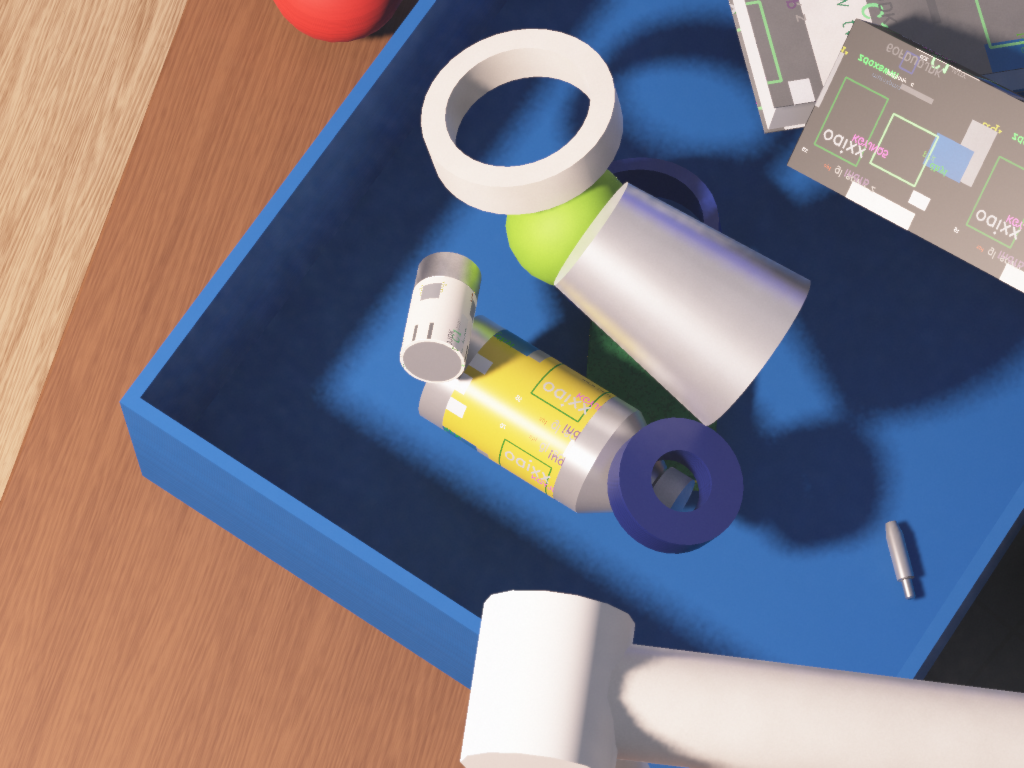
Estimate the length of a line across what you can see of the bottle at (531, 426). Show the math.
Real size ≈ 6.0 cm
Edges: (506, 468), (568, 367)
Size in the image = √((568 − 506)² + (468 − 367)²) = 119 px
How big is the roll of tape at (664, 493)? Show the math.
Real size ≈ 6.9 cm
Edges: (621, 526), (728, 445)
Size in the image = √((728 − 621)² + (526 − 445)²) = 134 px
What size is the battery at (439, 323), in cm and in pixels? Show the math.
Real size ≈ 6.8 cm
Edges: (428, 381), (453, 253)
Size in the image = √((453 − 428)² + (381 − 253)²) = 130 px
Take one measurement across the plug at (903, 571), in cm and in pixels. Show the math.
Real size ≈ 4.3 cm
Edges: (890, 521), (911, 599)
Size in the image = √((911 − 890)² + (599 − 521)²) = 81 px
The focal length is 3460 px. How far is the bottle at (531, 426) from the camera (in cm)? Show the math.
Distance = focal length × real size / size in the image = 3460 × 6.0 / 119 = 174.5 cm
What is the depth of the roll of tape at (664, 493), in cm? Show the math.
Distance = focal length × real size / size in the image = 3460 × 6.9 / 134 = 178.2 cm
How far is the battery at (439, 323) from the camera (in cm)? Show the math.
Distance = focal length × real size / size in the image = 3460 × 6.8 / 130 = 181.0 cm
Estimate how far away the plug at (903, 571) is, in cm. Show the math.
Distance = focal length × real size / size in the image = 3460 × 4.3 / 81 = 183.7 cm
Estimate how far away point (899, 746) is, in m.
1.25
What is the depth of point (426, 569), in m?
1.80
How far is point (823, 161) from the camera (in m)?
1.76
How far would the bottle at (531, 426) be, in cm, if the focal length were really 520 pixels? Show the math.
Distance = focal length × real size / size in the image = 520 × 6.0 / 119 = 26.2 cm
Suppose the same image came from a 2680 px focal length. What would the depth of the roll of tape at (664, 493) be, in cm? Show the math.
Distance = focal length × real size / size in the image = 2680 × 6.9 / 134 = 138.0 cm
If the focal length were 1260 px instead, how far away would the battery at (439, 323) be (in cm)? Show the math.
Distance = focal length × real size / size in the image = 1260 × 6.8 / 130 = 65.9 cm
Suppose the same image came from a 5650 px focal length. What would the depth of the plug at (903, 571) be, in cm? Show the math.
Distance = focal length × real size / size in the image = 5650 × 4.3 / 81 = 299.9 cm
